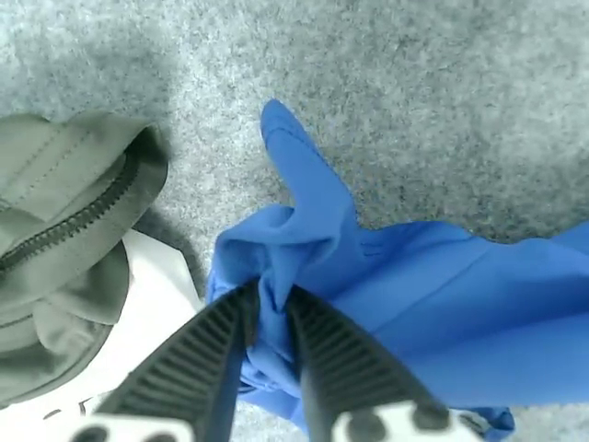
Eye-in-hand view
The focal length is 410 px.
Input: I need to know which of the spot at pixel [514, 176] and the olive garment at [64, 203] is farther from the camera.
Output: the spot at pixel [514, 176]
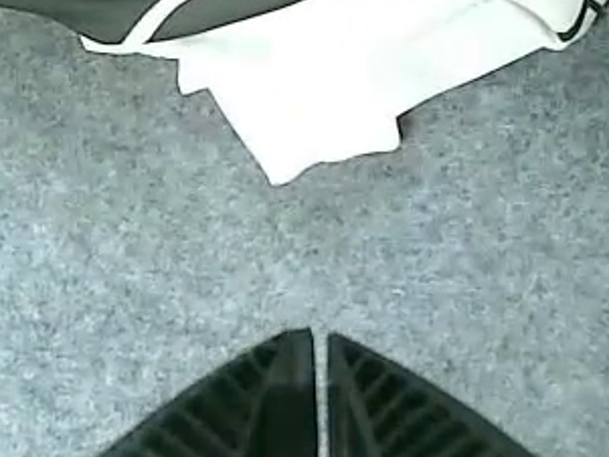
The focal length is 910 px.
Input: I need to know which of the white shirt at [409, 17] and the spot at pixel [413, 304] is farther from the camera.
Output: the spot at pixel [413, 304]
